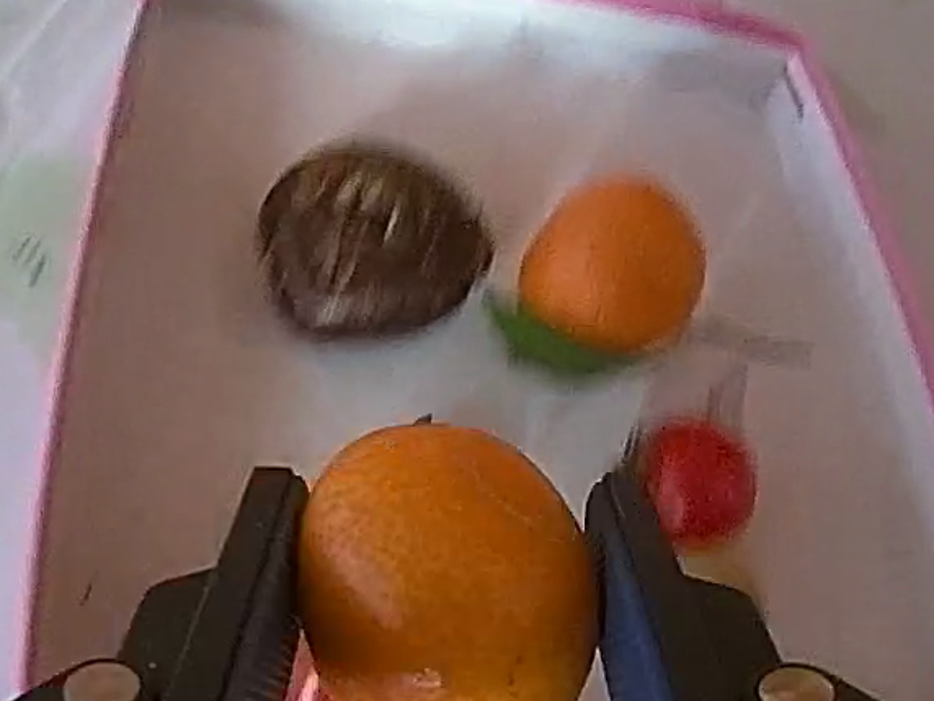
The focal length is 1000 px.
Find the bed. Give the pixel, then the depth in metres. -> not in frame
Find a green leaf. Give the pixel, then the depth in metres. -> <557, 342>, 0.209 m
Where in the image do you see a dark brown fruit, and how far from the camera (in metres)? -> <373, 241>, 0.200 m
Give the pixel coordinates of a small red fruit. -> <702, 476>
